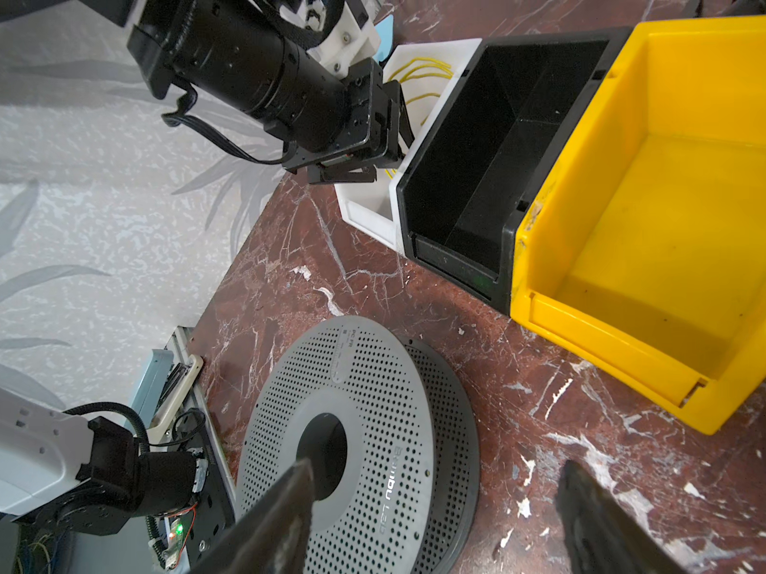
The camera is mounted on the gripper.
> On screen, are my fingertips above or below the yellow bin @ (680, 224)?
The fingertips appear below the yellow bin @ (680, 224) in the image.
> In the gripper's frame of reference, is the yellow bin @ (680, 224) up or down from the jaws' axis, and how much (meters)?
The up/down move of the end effector in its own frame that lines it up with the yellow bin @ (680, 224) is 0.028 metres up.
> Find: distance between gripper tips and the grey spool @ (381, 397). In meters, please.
The grey spool @ (381, 397) is located 0.136 metres from the end effector's fingertips.
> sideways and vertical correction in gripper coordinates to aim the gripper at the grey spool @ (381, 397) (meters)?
The in-plane displacement from the gripper axis to the grey spool @ (381, 397) amounts to 0.033 metres to the left and 0.076 metres down.
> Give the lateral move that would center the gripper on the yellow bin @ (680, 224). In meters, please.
The left/right displacement of the yellow bin @ (680, 224) relative to the tool tip is 0.166 metres to the right.
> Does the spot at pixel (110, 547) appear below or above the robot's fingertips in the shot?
In the shot, the spot at pixel (110, 547) is below the robot's fingertips.
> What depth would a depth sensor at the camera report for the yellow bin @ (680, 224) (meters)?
The estimated depth of the yellow bin @ (680, 224) from the camera is 0.211 metres.
